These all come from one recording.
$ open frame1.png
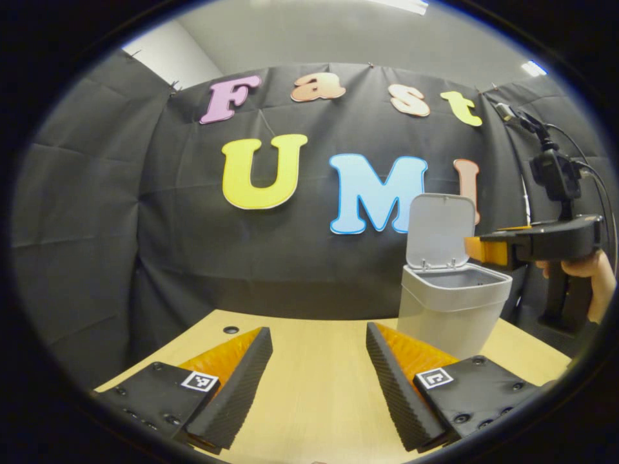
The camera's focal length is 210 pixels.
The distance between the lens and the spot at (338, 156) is twenty-eight inches.
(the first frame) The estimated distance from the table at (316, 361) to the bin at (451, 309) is sixteen inches.
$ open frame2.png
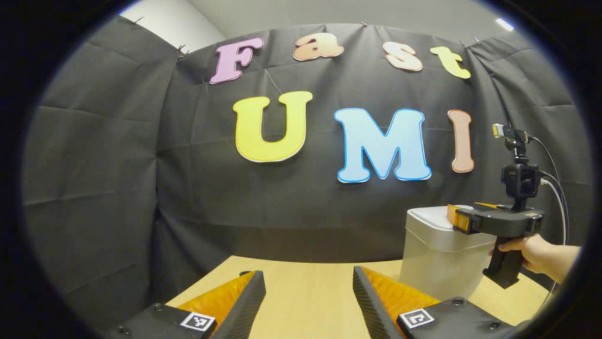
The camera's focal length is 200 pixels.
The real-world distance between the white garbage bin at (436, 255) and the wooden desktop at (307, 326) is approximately fourteen inches.
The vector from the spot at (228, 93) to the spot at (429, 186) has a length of forty inches.
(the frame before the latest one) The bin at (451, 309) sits eleven inches from the camera.
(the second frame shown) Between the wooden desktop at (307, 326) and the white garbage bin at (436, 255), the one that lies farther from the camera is the wooden desktop.
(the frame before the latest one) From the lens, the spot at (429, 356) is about three inches away.
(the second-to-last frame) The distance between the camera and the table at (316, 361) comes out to nineteen inches.
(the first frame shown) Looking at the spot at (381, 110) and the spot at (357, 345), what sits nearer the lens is the spot at (357, 345).
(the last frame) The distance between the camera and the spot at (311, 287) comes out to twenty-one inches.
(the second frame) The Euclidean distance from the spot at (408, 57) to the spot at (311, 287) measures forty-nine inches.
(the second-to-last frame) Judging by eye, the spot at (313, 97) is twenty-nine inches from the camera.
